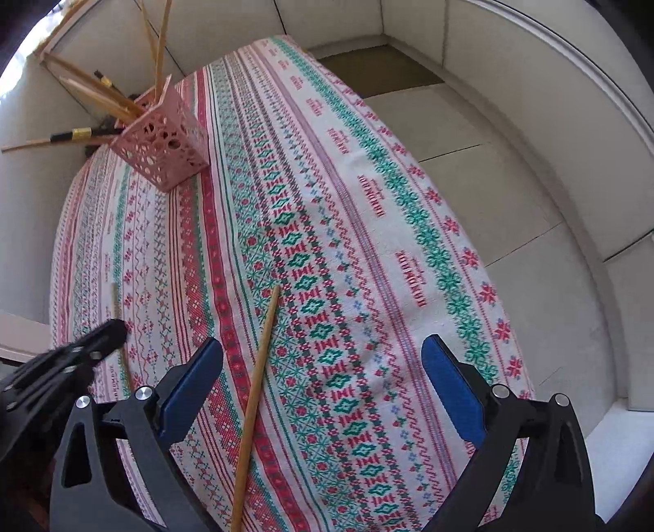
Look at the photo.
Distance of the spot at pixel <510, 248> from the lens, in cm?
About 44.5 cm.
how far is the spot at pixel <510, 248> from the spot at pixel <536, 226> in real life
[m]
The distance is about 0.119 m.
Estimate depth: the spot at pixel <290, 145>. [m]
I'd say 0.222 m.
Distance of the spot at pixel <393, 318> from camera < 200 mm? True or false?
True
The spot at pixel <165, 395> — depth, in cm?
Around 6.5 cm.
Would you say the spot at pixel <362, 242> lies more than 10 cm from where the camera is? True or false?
True
